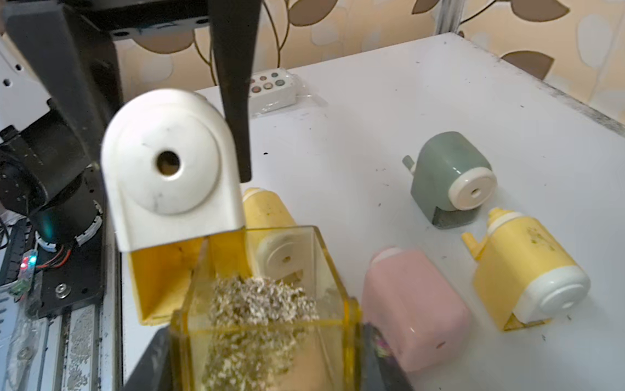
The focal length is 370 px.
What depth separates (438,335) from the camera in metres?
0.286

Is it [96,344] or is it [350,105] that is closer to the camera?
[96,344]

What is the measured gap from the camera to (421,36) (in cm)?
82.3

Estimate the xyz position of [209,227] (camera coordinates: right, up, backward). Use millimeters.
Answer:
(-38, -10, -134)

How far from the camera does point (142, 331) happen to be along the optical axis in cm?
34.6

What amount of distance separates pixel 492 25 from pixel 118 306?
0.751m

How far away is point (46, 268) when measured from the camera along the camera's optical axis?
364mm

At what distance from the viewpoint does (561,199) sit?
46.8cm

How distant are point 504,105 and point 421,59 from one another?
180 mm

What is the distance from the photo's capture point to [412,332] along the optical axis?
0.947ft

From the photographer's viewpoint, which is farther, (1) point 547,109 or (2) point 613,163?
(1) point 547,109

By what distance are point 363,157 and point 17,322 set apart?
426 mm

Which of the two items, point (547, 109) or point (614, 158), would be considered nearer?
point (614, 158)

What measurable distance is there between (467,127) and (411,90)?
0.116m

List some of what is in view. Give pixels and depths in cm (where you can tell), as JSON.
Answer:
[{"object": "green sharpener", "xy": [452, 178], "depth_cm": 38.8}, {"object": "pink sharpener", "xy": [415, 312], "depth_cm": 29.0}, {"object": "shavings", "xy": [259, 317]}, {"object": "yellow sharpener", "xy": [523, 272], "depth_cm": 32.4}]

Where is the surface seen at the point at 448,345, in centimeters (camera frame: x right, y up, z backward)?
(9.6, -9.8, -29.9)

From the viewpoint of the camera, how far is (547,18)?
61.6cm

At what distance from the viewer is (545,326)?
14.41 inches
